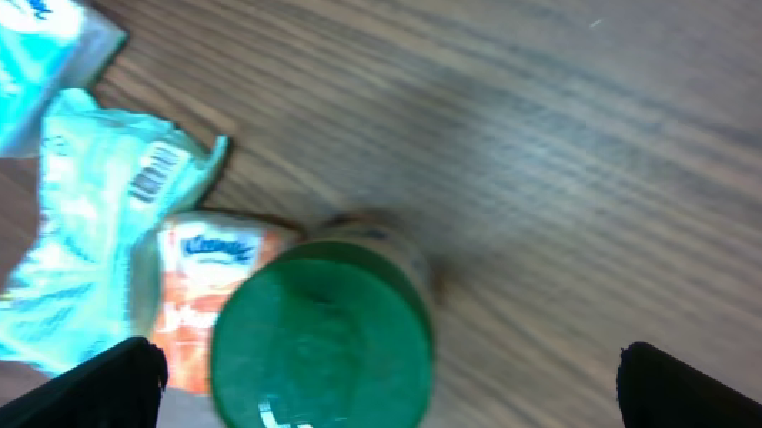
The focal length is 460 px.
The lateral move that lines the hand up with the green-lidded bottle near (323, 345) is 2 cm to the left.
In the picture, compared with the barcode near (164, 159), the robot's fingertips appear lower.
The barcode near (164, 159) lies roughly 14 cm from the fingertips.
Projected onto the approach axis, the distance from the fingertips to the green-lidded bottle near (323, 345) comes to 3 cm.
